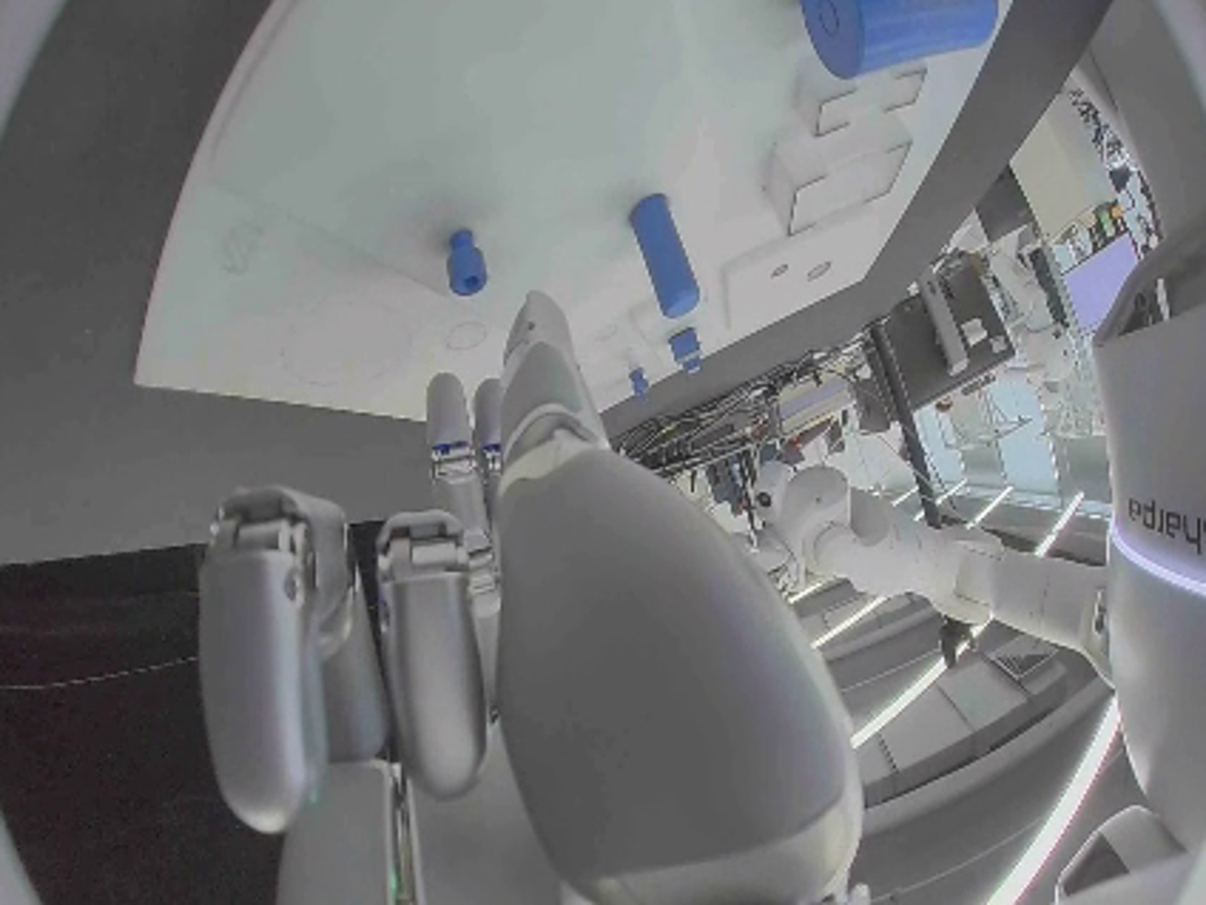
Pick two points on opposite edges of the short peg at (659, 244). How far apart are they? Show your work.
Real size ≈ 4.4 cm
Edges: (643, 197), (685, 315)
Apparent size = √((685 - 643)² + (315 - 197)²) = 125 px
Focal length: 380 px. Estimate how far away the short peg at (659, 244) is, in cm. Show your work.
Depth = focal length · real size / apparent size = 380 · 4.4 / 125 = 13.4 cm
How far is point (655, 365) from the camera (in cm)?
34.8
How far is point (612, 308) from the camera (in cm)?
22.8
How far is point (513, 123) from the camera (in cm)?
9.3
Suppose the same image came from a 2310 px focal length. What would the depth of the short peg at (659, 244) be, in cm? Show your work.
Depth = focal length · real size / apparent size = 2310 · 4.4 / 125 = 81.3 cm
